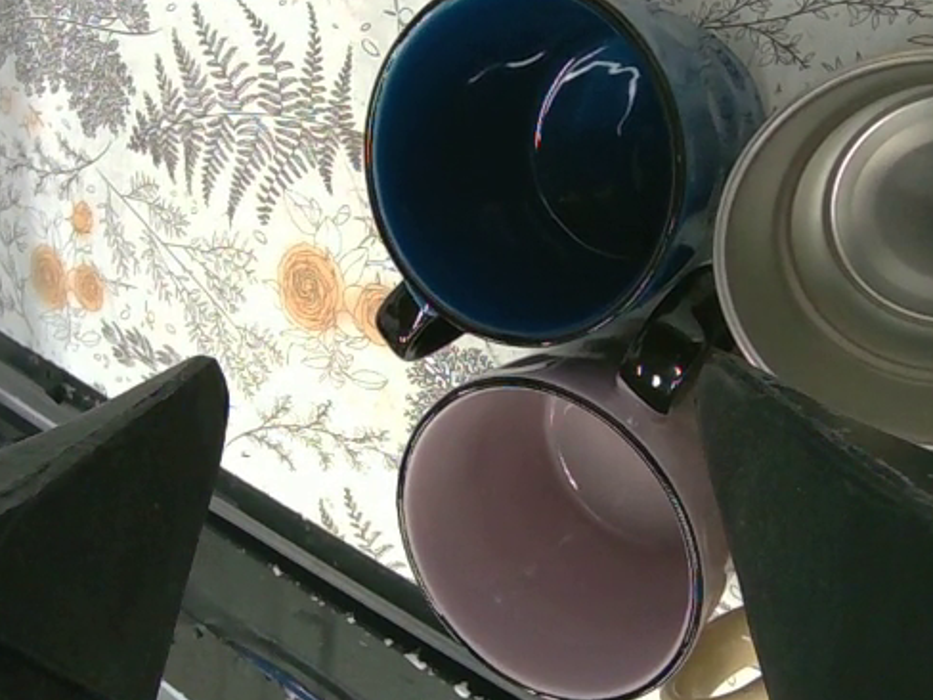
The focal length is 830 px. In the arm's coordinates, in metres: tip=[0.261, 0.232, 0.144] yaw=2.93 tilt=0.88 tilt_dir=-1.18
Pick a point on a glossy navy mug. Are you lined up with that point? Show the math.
Glossy navy mug: at (566, 113)
Going straight down, the gripper lands at: (594, 314)
Offset right in the image ~ -0.049 m
Offset up in the image ~ 0.046 m
Image right, in the arm's axes = (cos(yaw), sin(yaw)) = (cos(2.93), sin(2.93)) = (-0.978, 0.210)
Image up, in the arm's axes = (-sin(yaw), cos(yaw)) = (-0.210, -0.978)
Move = offset right * image right + offset up * image up = -0.049 * (-0.978, 0.210) + 0.046 * (-0.210, -0.978) = (0.038, -0.055) m
Target = tip + move = (0.261, 0.232) + (0.038, -0.055) = (0.299, 0.177) m
Length of the move = sqrt(0.038**2 + (-0.055)**2) = 0.067 m
Lined up (within 0.02 m)? 0.067 >= 0.02, so no
